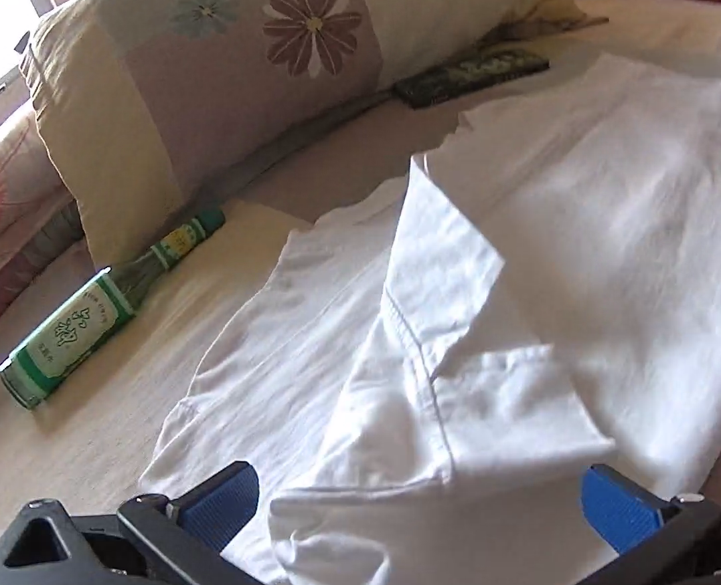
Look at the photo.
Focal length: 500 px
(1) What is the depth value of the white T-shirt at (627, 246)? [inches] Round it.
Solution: around 9 in
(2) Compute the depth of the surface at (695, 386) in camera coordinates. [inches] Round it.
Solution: around 6 in
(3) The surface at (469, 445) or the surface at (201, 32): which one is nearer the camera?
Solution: the surface at (469, 445)
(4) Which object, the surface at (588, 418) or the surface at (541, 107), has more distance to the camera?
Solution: the surface at (541, 107)
